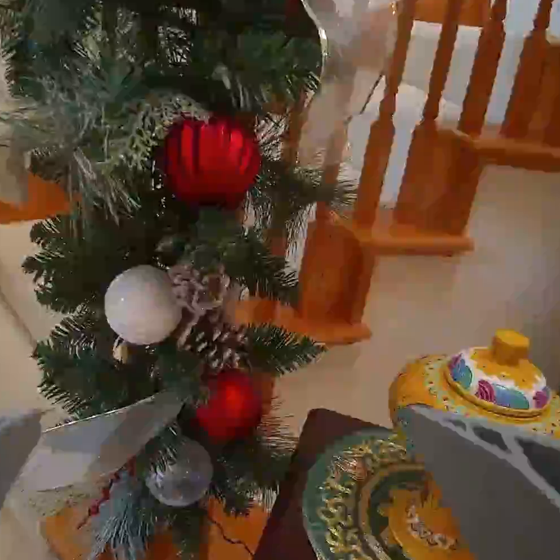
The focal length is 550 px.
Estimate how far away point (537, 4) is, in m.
0.91
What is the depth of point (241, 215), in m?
0.42
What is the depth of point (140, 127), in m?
0.36
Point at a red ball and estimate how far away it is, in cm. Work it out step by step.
Pixel: (213, 155)
Edges: (206, 204), (214, 118)
Size in pixels = √((214 - 206)² + (204 - 118)²) = 86 px
Real size ≈ 6.3 cm
Depth = focal length × real size / size in pixels = 550 × 6.3 / 86 = 40.3 cm
